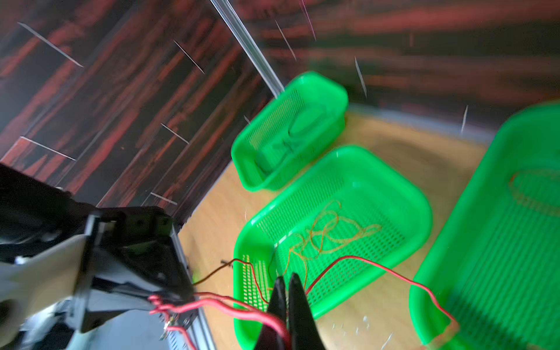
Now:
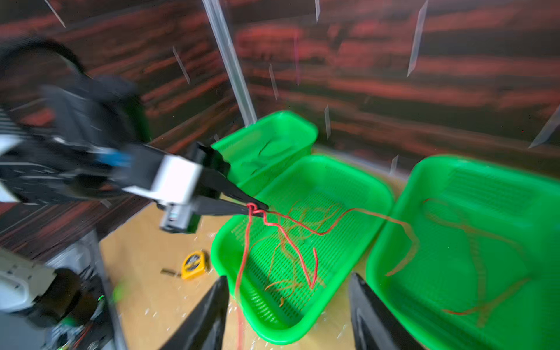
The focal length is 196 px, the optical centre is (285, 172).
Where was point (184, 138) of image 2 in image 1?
[216, 131]
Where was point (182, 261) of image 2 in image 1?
hidden
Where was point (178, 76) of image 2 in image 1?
[191, 69]
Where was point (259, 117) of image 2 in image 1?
[284, 84]
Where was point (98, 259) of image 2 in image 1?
[179, 249]
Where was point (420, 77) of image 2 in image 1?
out of view
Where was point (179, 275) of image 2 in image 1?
hidden
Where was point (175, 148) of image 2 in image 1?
[211, 142]
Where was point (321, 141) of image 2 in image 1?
[358, 100]
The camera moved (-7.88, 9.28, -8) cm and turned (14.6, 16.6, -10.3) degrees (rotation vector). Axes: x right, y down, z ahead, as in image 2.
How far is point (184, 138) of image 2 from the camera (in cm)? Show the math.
Match in image 1: (216, 131)
Lens distortion: small
Corrected for the turn = (216, 131) rotated by (-14.6, -16.6, 10.3) degrees = (152, 161)
Disparity in x = 152 - 184 = -32 px
Pixels from centre = 152 - 285 = -133 px
Depth = (focal length * move right - pixels from centre * move ahead) / disparity = (196 * (-7.88) - (-133) * (-8)) / (-32) = (-1544.48 - 1064) / (-32) = -2608.48 / (-32) = 81.5 cm
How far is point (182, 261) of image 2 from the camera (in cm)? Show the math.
Match in image 1: hidden, so can't triangulate
Estimated depth ≈ 53.0 cm
